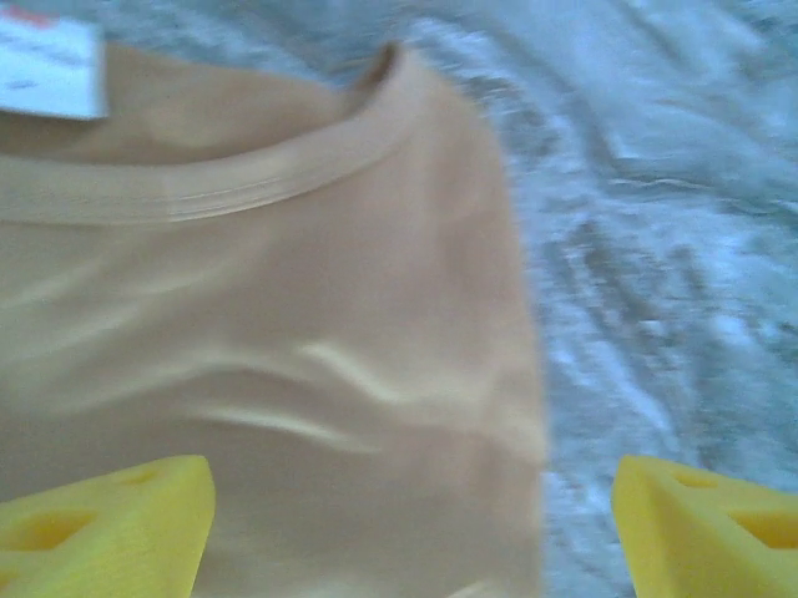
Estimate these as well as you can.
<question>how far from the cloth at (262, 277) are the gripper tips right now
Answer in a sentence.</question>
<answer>Distance is 8.5 centimetres.</answer>
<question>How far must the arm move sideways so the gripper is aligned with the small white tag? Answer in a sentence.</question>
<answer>That's 9.8 centimetres to the left.</answer>
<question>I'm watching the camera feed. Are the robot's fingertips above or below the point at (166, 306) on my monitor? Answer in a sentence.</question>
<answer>The robot's fingertips appear below the point at (166, 306) in the image.</answer>
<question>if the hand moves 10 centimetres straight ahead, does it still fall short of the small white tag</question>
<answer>no</answer>
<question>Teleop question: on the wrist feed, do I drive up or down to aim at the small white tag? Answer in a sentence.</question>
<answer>Go up to aim at the small white tag.</answer>
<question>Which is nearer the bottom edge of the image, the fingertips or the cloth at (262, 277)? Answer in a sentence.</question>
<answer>The fingertips are closer to the bottom edge than the cloth at (262, 277).</answer>
